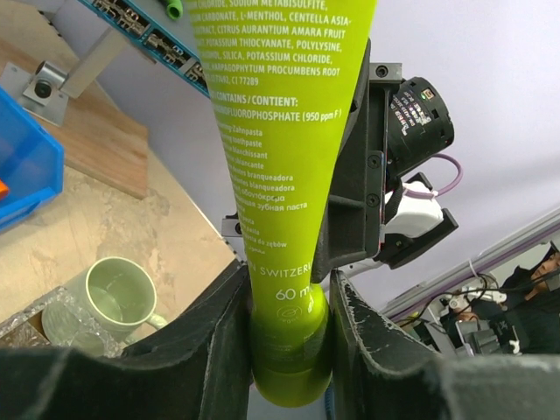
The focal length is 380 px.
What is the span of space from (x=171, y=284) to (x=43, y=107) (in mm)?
377

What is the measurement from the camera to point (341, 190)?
182 mm

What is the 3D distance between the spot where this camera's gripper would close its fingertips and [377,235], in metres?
0.06

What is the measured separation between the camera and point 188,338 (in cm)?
7.9

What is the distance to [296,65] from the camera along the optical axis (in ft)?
0.22

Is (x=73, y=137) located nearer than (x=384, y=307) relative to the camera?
Yes

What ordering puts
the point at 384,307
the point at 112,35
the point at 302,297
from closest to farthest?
the point at 302,297
the point at 112,35
the point at 384,307

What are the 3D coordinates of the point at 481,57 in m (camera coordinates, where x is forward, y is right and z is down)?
(0.717, 0.403, -0.305)

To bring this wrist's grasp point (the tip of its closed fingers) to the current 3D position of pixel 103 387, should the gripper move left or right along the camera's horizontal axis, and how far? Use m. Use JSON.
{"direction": "left", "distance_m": 0.021}

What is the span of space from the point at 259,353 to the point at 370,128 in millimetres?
157

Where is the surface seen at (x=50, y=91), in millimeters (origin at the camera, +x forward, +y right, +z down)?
(661, -381, -198)

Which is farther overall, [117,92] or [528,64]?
[117,92]

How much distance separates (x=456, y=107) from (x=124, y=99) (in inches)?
29.66

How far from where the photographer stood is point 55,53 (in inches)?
31.73

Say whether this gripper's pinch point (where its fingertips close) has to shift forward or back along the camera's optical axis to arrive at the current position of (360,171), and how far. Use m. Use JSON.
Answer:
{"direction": "forward", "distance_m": 0.032}

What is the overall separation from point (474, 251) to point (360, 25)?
2.906 ft

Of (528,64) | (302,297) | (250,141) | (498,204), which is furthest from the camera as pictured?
(498,204)

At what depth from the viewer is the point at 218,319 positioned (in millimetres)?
88

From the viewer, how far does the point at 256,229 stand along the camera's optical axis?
3.30 inches

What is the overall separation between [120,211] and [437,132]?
605 millimetres

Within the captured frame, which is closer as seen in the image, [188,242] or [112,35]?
[112,35]

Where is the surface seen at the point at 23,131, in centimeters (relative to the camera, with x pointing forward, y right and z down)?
(52.1, -33.4, -10.2)

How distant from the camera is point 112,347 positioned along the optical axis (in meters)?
0.42

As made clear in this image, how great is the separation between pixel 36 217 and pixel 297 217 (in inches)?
23.80

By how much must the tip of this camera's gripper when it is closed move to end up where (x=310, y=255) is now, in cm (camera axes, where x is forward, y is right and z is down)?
(-5.9, 0.1, -1.5)

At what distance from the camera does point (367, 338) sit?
0.08m

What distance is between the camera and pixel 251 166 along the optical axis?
0.07m
